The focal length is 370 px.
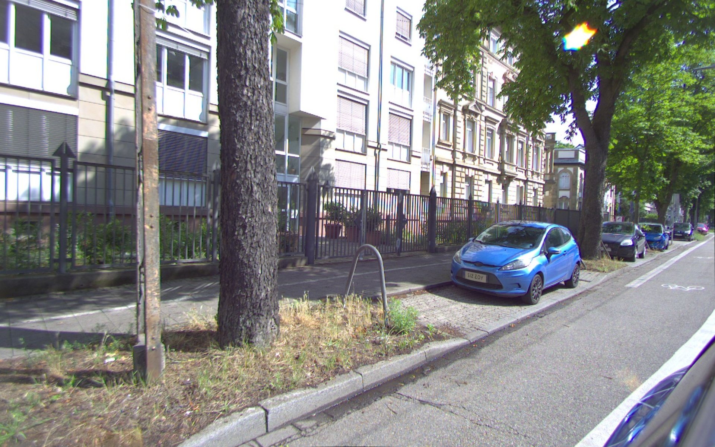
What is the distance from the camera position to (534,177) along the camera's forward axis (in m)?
33.9

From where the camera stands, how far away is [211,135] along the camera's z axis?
1329 cm

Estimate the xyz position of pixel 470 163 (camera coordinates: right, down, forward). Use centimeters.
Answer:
(820, -371, 2573)

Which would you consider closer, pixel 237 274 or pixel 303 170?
pixel 237 274

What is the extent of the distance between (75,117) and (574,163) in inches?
1908

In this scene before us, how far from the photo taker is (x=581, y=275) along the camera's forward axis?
8655mm

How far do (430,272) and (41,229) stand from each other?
24.9 ft

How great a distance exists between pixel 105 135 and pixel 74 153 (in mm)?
961

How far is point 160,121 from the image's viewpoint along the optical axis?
281 centimetres

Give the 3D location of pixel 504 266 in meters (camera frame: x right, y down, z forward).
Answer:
(2.76, 0.83, 6.71)

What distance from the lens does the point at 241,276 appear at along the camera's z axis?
740cm

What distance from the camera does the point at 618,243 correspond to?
14.1 m

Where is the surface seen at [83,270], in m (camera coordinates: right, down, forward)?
(-4.94, 0.91, 6.79)

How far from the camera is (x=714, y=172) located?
141ft

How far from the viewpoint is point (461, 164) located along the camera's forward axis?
25162 millimetres

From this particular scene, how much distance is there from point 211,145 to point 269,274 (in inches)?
289

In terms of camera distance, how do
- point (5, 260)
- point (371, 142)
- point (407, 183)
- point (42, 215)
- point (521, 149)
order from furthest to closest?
point (521, 149) → point (407, 183) → point (371, 142) → point (5, 260) → point (42, 215)

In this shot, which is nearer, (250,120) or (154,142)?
(154,142)

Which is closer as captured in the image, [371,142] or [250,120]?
[250,120]

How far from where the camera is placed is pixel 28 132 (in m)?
9.98

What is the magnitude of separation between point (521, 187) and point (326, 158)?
23.4 meters

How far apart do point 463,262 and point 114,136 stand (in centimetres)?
1079

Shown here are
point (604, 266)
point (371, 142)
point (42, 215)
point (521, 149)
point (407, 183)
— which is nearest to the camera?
point (42, 215)
